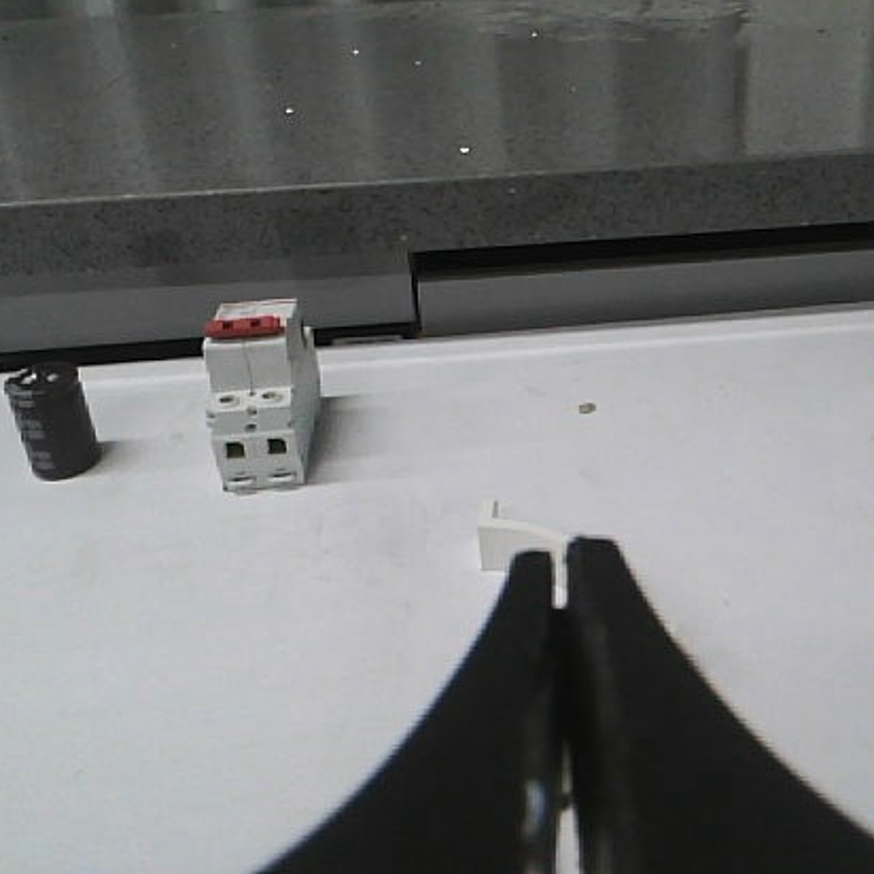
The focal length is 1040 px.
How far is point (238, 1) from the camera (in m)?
1.02
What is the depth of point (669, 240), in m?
0.59
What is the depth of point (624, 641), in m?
0.09
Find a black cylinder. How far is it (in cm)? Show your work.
Pixel: (45, 397)
Edge pixels: (35, 365), (73, 475)
Size in the image = √((73 - 35)² + (475 - 365)²) = 116 px
True size ≈ 5.3 cm
Distance = focal length × true size / size in the image = 1040 × 5.3 / 116 = 47.5 cm
